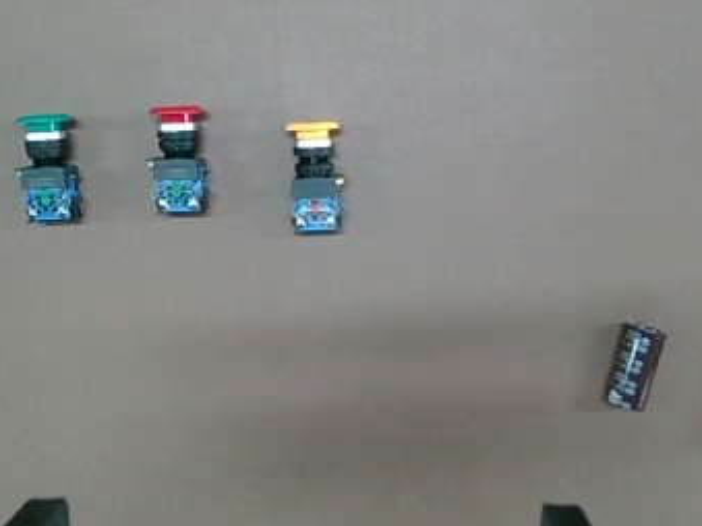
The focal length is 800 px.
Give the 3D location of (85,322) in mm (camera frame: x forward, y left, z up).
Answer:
(624, 205, -45)

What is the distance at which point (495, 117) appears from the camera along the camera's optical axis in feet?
1.950

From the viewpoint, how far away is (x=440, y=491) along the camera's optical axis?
2.076 ft

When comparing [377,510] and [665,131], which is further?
[377,510]

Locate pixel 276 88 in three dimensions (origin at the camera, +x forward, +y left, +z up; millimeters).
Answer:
(597, 56, 131)

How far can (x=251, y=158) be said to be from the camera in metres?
0.604

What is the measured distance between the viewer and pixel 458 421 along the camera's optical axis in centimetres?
62.5

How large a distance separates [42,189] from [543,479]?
1.437 ft

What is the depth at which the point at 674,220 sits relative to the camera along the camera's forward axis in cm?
60.0

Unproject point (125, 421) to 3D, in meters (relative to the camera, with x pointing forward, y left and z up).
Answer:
(0.633, 0.176, -0.123)

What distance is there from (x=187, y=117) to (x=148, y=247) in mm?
108

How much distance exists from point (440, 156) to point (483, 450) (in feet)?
0.756

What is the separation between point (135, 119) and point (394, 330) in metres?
0.253

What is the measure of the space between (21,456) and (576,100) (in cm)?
51.0

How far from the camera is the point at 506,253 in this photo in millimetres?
607

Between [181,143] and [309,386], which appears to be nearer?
[181,143]

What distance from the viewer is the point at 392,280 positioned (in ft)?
2.010

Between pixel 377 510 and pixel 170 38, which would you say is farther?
pixel 377 510

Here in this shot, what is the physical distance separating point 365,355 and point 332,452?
82mm

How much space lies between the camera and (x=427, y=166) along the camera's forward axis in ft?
1.972

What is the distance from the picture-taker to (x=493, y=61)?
0.589 meters
